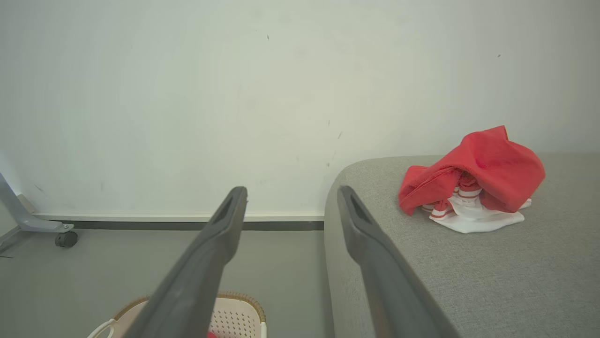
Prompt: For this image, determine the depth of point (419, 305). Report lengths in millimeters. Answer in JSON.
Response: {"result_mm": 57}

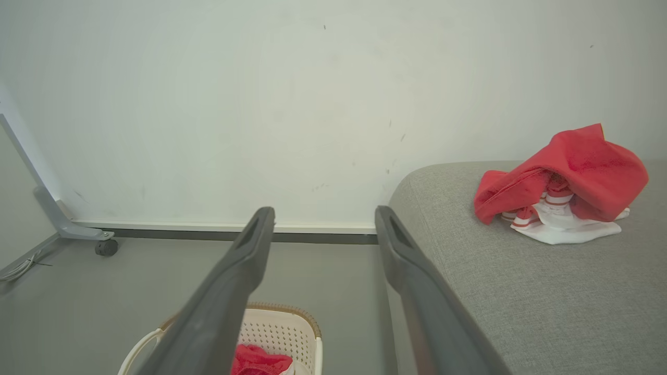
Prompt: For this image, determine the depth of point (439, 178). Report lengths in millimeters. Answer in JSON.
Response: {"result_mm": 454}

